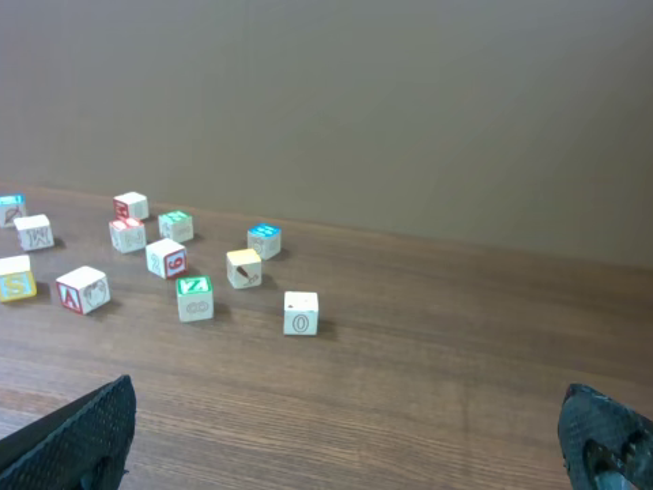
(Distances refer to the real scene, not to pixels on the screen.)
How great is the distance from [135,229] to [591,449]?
520 millimetres

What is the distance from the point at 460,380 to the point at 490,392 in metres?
0.026

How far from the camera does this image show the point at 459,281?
0.521 meters

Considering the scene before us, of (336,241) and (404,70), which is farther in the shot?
(336,241)

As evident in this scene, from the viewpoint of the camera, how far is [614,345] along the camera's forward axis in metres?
0.427

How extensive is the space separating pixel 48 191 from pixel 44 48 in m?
0.202

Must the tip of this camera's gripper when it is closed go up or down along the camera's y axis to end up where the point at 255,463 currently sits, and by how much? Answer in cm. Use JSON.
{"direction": "down", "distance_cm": 10.7}

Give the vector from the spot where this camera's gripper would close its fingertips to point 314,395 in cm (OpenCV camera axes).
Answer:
(-1.3, 8.2, 24.9)

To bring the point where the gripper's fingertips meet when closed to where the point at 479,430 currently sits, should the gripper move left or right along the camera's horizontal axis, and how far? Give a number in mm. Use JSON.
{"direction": "right", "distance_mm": 109}

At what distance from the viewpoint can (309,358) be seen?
38.2cm

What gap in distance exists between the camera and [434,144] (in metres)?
0.570

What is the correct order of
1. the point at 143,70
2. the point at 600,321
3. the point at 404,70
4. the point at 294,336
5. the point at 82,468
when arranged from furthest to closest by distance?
the point at 143,70 > the point at 404,70 > the point at 600,321 > the point at 294,336 > the point at 82,468

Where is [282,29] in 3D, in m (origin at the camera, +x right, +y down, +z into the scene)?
(-0.054, -0.264, 0.541)

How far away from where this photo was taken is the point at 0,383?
1.105 ft

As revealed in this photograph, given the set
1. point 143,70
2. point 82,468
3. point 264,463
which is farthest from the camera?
point 143,70

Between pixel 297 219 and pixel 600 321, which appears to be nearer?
pixel 600 321

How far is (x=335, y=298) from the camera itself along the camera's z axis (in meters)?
0.469

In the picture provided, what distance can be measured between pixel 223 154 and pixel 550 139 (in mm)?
434

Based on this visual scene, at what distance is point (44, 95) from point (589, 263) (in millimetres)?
794

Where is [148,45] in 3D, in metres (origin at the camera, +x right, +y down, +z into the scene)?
(-0.228, -0.257, 0.576)

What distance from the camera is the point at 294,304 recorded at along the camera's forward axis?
401mm

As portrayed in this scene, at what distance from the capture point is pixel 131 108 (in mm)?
617

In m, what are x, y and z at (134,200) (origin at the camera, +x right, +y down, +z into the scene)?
(-0.252, -0.058, 0.592)

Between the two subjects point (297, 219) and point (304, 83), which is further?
point (297, 219)

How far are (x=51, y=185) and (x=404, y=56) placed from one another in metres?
0.560

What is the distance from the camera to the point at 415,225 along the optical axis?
623 millimetres

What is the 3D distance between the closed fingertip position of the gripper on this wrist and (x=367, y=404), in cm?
26.0
